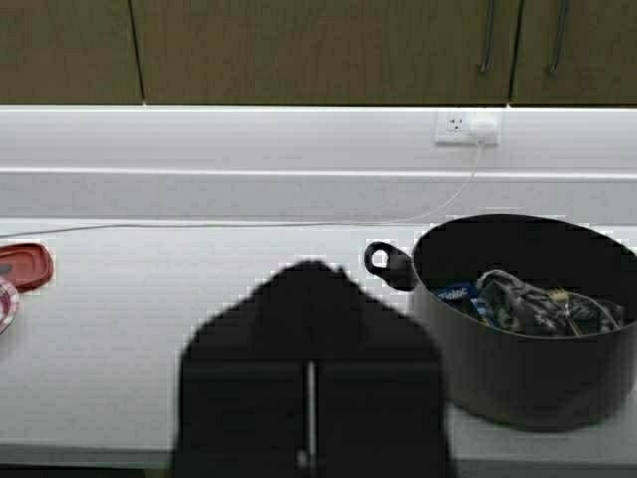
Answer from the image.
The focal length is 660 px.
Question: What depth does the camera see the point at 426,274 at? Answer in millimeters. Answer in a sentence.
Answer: The distance from the camera to the point at 426,274 is 843 millimeters.

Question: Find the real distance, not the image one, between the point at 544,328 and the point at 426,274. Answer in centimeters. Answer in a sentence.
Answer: The straight-line distance between the point at 544,328 and the point at 426,274 is 16.1 centimeters.

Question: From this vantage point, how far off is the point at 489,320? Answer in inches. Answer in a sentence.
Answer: The point at 489,320 has a depth from the camera of 31.5 inches.

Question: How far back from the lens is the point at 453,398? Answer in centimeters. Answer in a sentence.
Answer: The estimated depth of the point at 453,398 from the camera is 71.8 centimeters.

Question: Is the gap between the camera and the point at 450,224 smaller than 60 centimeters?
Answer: no

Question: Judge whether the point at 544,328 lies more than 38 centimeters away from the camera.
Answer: yes

